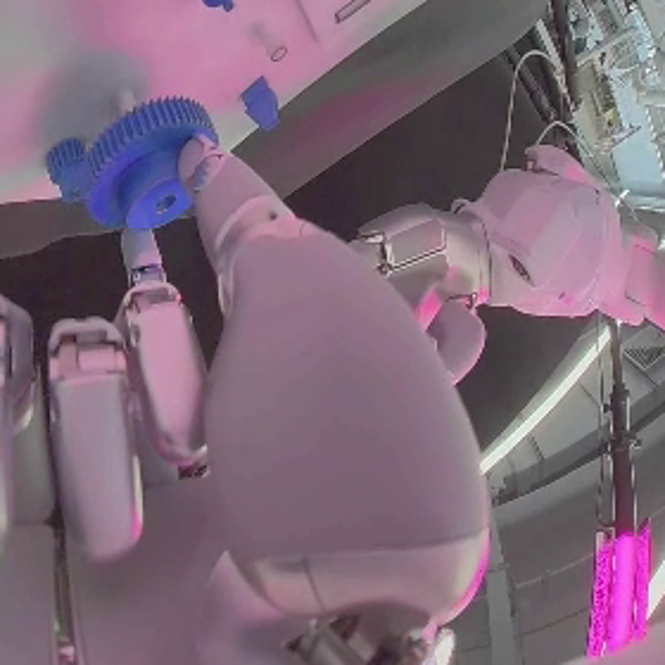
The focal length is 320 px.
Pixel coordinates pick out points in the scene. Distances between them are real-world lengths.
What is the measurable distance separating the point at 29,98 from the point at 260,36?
0.372 feet

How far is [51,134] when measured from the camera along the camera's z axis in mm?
90

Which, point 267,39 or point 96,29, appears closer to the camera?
point 96,29

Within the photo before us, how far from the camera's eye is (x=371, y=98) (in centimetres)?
35.6

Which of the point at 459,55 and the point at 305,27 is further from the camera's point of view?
the point at 459,55

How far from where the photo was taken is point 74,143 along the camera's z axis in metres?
0.104

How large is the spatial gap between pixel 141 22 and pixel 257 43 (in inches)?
2.95

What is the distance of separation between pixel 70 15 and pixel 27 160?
7.1 cm

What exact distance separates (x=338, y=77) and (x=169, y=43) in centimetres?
17.9

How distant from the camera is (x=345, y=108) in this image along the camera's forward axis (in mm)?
335

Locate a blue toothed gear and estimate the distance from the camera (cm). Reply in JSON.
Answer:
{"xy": [146, 157], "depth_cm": 9.6}

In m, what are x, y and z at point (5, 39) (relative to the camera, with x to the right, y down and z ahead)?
(-0.090, -0.070, 0.042)

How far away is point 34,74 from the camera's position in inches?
2.41

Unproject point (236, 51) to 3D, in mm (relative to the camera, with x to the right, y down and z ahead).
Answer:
(-43, -117, 134)

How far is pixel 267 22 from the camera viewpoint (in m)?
0.127

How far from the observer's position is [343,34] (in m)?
0.164

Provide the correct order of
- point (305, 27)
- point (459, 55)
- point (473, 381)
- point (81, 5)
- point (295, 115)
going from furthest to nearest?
point (473, 381)
point (459, 55)
point (295, 115)
point (305, 27)
point (81, 5)

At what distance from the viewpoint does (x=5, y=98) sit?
0.058 metres
